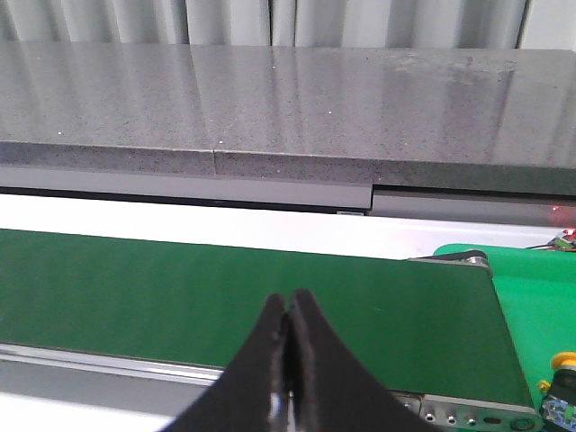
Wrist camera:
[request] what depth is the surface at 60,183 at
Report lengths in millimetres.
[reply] Estimated at 694 mm.
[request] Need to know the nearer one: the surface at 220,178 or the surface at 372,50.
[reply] The surface at 220,178, it seems.
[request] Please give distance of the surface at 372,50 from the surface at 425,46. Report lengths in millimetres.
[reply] 149 mm or so.
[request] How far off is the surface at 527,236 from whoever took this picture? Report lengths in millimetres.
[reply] Roughly 587 mm.
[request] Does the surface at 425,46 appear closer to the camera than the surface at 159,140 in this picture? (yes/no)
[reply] no
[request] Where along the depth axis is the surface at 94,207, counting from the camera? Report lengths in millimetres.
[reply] Depth: 653 mm.
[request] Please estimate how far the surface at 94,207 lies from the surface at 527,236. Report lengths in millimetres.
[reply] It's about 603 mm.
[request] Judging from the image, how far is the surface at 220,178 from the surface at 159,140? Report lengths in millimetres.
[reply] Around 103 mm, point to point.
